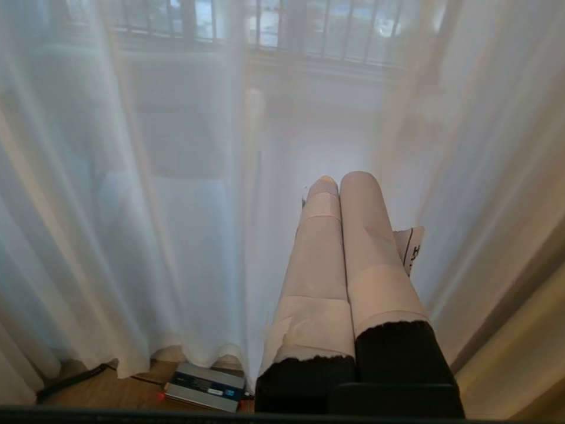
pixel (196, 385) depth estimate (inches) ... 43.9
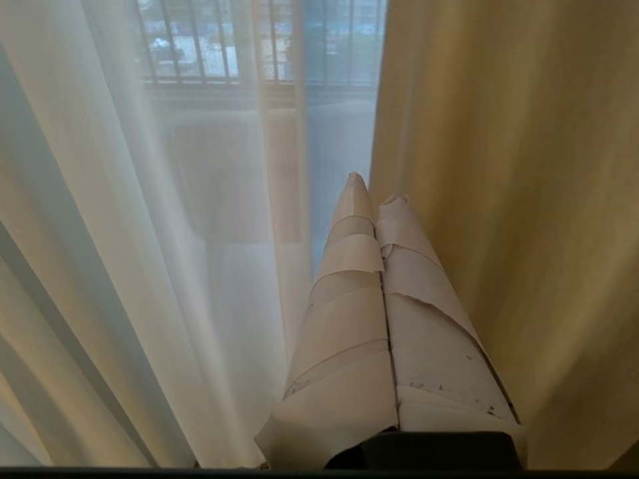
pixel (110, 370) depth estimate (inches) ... 29.2
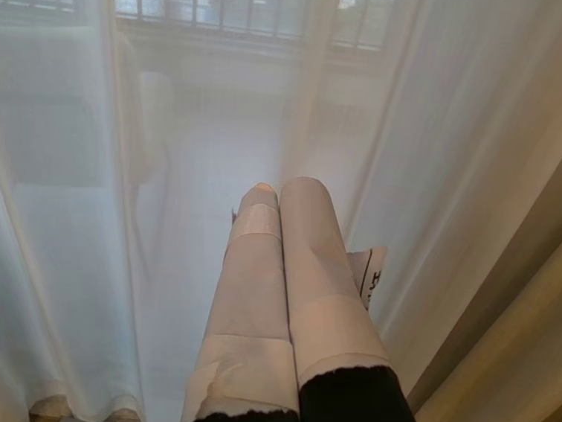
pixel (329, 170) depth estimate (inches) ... 23.2
